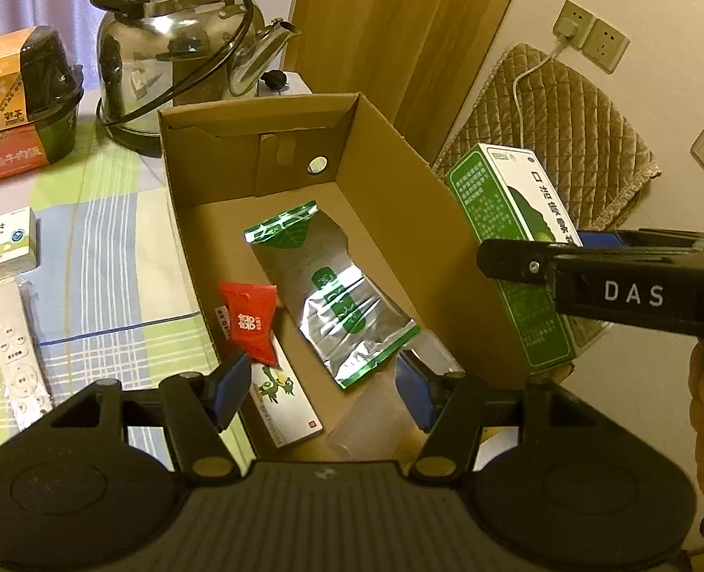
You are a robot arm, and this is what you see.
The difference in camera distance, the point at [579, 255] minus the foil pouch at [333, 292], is -7.6 inches.
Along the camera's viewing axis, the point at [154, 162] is 16.2 inches out.
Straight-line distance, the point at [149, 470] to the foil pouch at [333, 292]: 10.1 inches.
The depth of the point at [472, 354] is 12.9 inches.
